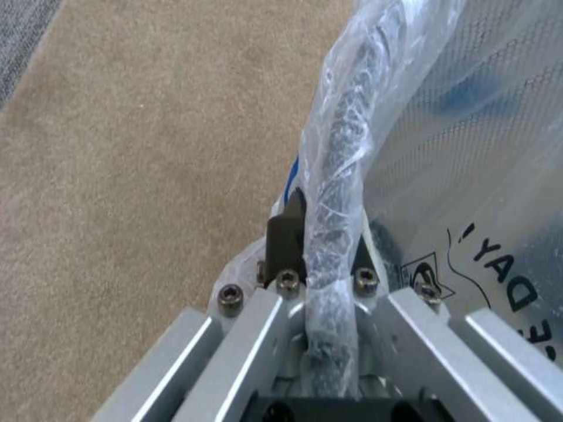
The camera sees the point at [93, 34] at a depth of 40 cm.
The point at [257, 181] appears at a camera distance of 39 cm.
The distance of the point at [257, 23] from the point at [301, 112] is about 14 cm.
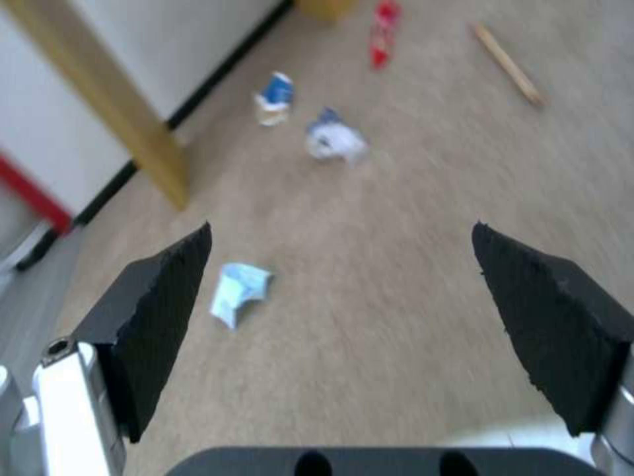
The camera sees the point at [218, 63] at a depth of 139 cm.
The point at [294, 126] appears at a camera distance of 83 cm.
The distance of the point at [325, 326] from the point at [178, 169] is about 79 cm.
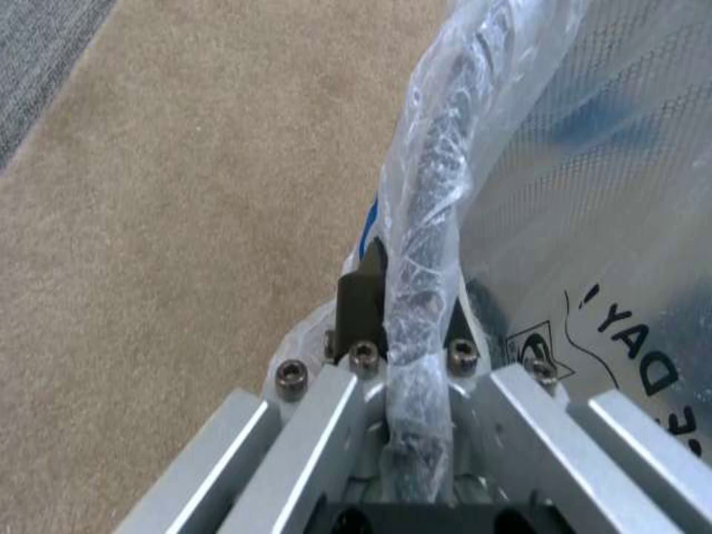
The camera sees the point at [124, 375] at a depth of 32 cm.
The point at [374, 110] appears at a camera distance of 49 cm.
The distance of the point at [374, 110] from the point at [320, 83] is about 8 cm.
